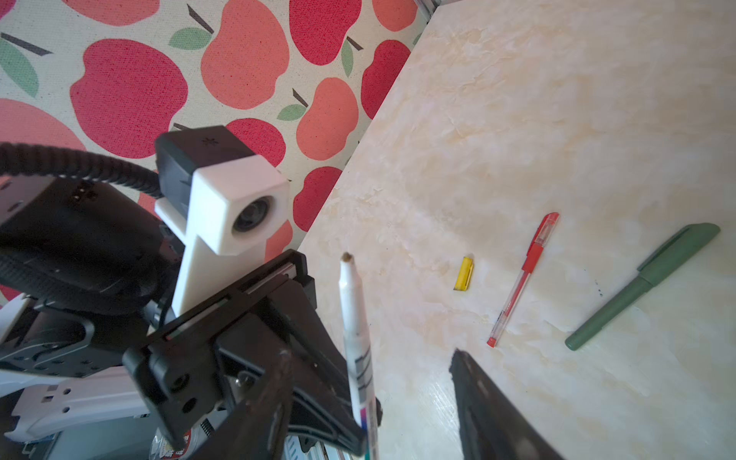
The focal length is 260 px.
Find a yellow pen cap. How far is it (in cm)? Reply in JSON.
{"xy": [464, 273], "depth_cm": 32.4}
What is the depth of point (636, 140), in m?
0.26
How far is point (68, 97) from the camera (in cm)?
40.6
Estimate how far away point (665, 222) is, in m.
0.22
